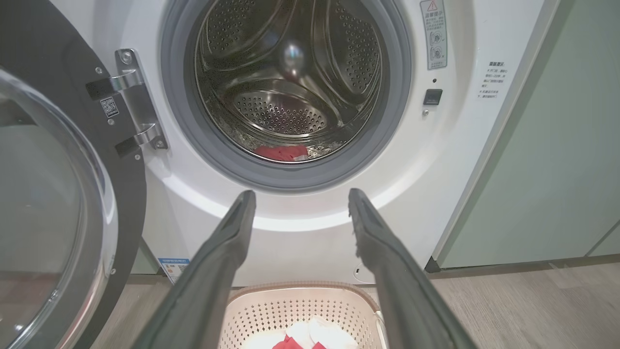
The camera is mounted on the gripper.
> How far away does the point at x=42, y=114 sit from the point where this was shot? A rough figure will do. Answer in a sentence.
The estimated depth of the point at x=42, y=114 from the camera is 196 mm.
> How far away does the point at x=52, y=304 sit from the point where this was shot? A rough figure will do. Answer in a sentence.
The estimated depth of the point at x=52, y=304 from the camera is 211 mm.
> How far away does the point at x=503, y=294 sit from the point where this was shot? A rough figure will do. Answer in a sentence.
The estimated depth of the point at x=503, y=294 from the camera is 590 mm.
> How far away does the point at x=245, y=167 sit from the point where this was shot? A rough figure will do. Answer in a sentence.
The estimated depth of the point at x=245, y=167 from the camera is 409 mm.
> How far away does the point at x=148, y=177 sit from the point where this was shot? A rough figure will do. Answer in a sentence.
The estimated depth of the point at x=148, y=177 from the camera is 379 mm.
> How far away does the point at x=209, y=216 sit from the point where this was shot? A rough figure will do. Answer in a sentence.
The estimated depth of the point at x=209, y=216 from the camera is 432 mm.
